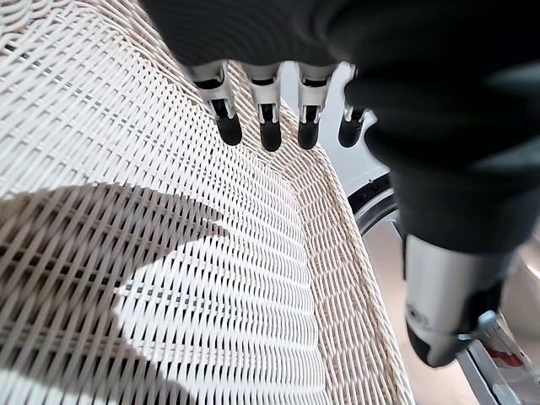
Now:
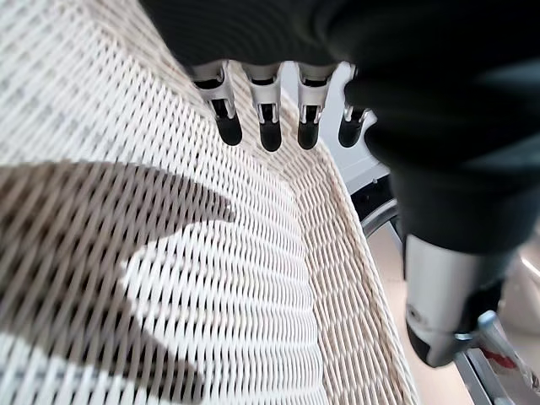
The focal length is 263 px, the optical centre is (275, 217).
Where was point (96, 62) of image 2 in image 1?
[137, 78]
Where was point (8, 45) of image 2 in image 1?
[78, 64]
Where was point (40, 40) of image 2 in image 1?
[99, 61]
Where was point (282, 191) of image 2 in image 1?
[285, 190]
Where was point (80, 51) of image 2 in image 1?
[126, 70]
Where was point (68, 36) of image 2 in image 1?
[117, 59]
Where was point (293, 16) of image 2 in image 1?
on the gripper
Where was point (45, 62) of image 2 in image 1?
[103, 77]
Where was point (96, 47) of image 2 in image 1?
[136, 68]
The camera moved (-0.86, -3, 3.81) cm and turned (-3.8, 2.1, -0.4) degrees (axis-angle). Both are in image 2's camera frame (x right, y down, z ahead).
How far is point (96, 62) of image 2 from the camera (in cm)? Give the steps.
Match in image 1: (137, 78)
Lens distortion: small
With the camera's turn undone = (137, 78) rotated by (3.8, -2.1, 0.4) degrees = (120, 51)
Disparity in x = 120 - 96 = 24 px
Pixels from centre = 120 - 275 = -155 px
Depth = (focal length · move right - pixels from centre · move ahead) / disparity = (263 · (-0.86) - (-155) · 3.81) / 24 = (-226.18 - (-590.55)) / 24 = 364.37 / 24 = 15.2 cm
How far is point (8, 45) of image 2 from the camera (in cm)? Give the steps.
Match in image 1: (78, 64)
Lens distortion: too large to triangulate
Depth by eye ≈ 11.8 cm
